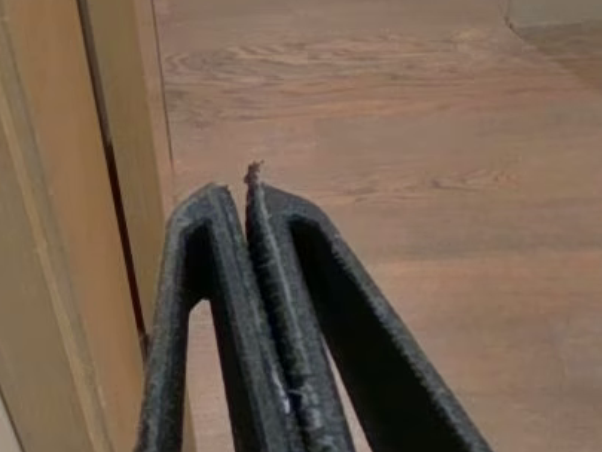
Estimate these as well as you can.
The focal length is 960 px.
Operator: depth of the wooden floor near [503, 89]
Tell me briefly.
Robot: Close to 4.8 ft.
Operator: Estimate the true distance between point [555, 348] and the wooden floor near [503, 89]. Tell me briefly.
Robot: Best guess: 1.5 ft.
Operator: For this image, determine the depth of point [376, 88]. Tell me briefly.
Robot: I'd estimate 4.8 ft.
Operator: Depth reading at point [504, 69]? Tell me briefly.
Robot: It's about 4.9 ft away.
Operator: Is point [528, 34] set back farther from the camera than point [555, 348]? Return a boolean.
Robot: True
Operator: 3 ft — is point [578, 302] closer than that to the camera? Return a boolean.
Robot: False
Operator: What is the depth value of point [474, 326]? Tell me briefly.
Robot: The depth is 3.8 ft.
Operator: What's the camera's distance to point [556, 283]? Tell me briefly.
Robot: That's 4.0 ft.
